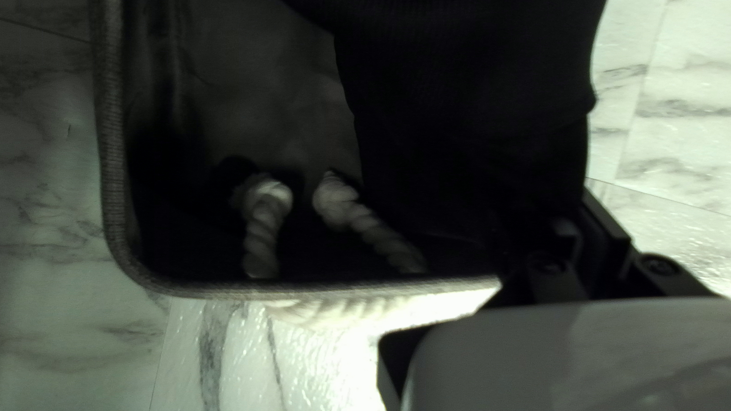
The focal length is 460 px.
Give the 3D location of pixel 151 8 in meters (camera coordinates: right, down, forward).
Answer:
(-0.121, -0.111, 0.255)

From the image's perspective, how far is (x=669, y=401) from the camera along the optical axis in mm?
63

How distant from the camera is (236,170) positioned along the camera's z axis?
285mm

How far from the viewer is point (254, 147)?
289mm

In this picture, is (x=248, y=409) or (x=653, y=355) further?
(x=248, y=409)

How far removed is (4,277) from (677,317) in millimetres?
326

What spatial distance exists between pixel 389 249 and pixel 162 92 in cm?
15.9

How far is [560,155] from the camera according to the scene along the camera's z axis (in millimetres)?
139

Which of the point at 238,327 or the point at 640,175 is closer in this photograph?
the point at 238,327

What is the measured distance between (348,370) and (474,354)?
0.934 feet

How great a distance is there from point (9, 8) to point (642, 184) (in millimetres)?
453

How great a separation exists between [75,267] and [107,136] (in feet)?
0.485

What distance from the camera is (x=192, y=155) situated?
0.908 ft

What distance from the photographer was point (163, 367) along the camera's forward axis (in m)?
0.298

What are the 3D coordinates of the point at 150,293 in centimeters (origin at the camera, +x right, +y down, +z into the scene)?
(-13.8, 5.6, 28.9)

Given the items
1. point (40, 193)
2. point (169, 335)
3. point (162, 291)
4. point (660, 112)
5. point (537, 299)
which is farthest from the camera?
point (660, 112)

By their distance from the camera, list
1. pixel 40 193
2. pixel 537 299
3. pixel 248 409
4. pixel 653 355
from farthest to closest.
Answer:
pixel 248 409, pixel 40 193, pixel 537 299, pixel 653 355

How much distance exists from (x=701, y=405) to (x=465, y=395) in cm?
3.1

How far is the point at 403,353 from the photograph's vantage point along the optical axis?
0.096 meters

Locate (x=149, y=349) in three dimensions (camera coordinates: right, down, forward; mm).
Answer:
(-142, 95, 294)

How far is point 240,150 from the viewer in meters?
0.286

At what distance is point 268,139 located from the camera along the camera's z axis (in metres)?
0.290

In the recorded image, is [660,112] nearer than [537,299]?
No
